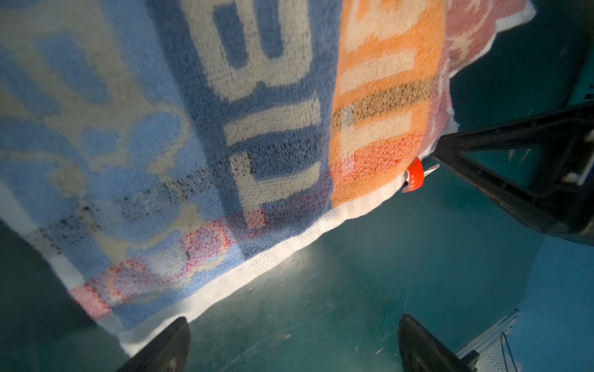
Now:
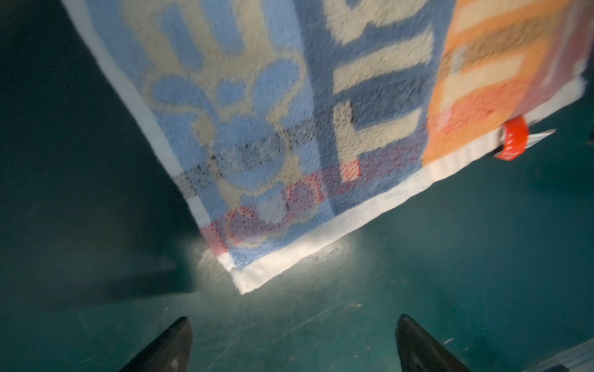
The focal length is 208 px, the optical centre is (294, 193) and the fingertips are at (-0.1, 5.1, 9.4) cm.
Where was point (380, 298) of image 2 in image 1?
[309, 326]
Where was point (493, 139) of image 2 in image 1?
[400, 180]
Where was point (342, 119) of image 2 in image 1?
[241, 169]
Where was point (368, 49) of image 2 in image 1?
[260, 106]
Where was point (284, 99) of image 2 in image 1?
[167, 152]
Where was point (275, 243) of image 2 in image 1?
[175, 294]
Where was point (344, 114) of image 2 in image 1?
[242, 164]
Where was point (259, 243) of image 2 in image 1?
[155, 297]
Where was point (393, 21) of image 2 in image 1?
[279, 85]
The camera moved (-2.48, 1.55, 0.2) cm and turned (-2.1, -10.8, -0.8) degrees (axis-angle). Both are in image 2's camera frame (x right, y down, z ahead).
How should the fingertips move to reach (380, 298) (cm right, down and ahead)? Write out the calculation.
In image 1: (309, 326)
Lens distortion: small
Without the rotation = (309, 326) rotated by (2.1, 10.8, 0.8) degrees = (347, 320)
Disparity in x = 347 - 380 = -33 px
Pixels from centre = 347 - 294 = 53 px
Depth = (focal length * move right - pixels from centre * move ahead) / disparity = (208 * (-2.48) - 53 * 0.2) / (-33) = (-515.84 - 10.6) / (-33) = -526.44 / (-33) = 16.0 cm
Right of the camera: about 6.6 cm
Down from the camera: about 7.6 cm
From the fingertips = (right, down, depth) - fingertips = (6.6, 7.6, 16.0) - (-0.1, 5.1, 9.4) = (6.7, 2.5, 6.6) cm
Between the fingers? no
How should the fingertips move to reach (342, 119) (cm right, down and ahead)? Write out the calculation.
In image 1: (241, 169)
Lens distortion: small
Without the rotation = (241, 169) rotated by (2.1, 10.8, 0.8) degrees = (282, 162)
Disparity in x = 282 - 342 = -60 px
Pixels from centre = 282 - 294 = -12 px
Depth = (focal length * move right - pixels from centre * move ahead) / disparity = (208 * (-2.48) - (-12) * 0.2) / (-60) = (-515.84 - (-2.4)) / (-60) = -513.44 / (-60) = 8.6 cm
Right of the camera: about 2.0 cm
Down from the camera: about -2.8 cm
From the fingertips = (right, down, depth) - fingertips = (2.0, -2.8, 8.6) - (-0.1, 5.1, 9.4) = (2.1, -7.9, -0.8) cm
Between the fingers? no
